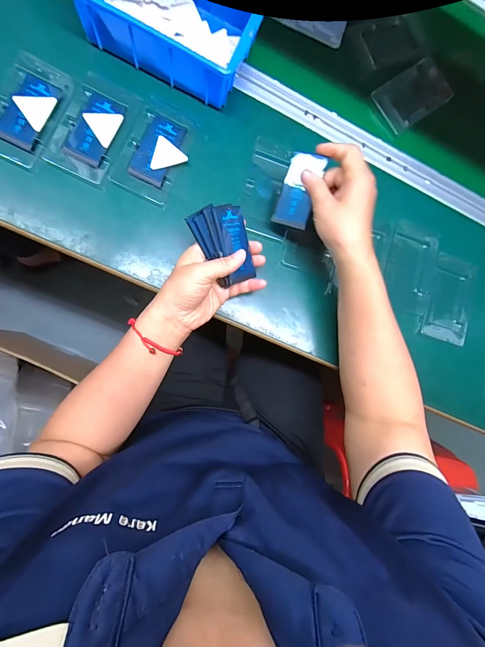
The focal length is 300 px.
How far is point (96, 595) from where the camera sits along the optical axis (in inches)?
5.91

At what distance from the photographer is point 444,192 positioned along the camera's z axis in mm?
463

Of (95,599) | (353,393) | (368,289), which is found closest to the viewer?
(95,599)

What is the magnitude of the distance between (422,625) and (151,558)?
16.7 centimetres

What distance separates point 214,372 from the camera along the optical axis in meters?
0.583

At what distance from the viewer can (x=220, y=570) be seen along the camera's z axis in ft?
0.694

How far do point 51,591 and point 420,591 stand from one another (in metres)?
0.227

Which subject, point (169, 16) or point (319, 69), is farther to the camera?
point (319, 69)

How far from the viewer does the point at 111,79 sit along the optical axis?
369mm

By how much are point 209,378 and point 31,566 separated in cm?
39.8

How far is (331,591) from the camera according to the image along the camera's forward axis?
17.2 cm

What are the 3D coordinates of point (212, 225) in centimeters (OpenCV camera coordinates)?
(-3.3, -10.8, 32.6)

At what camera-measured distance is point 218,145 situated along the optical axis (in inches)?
15.27

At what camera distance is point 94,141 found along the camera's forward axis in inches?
14.25

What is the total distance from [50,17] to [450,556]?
69.2 cm

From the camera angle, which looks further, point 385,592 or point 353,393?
point 353,393

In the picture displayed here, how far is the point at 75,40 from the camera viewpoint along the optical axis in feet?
1.213

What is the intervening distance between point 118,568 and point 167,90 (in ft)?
1.588

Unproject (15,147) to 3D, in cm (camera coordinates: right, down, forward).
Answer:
(-26.5, -20.5, 34.6)

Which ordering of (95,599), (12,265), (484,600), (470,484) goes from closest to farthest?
1. (95,599)
2. (484,600)
3. (470,484)
4. (12,265)

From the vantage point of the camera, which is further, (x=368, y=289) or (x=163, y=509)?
(x=368, y=289)

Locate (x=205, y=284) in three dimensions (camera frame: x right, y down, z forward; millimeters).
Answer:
(-39, -40, 308)

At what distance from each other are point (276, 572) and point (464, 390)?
0.415 meters
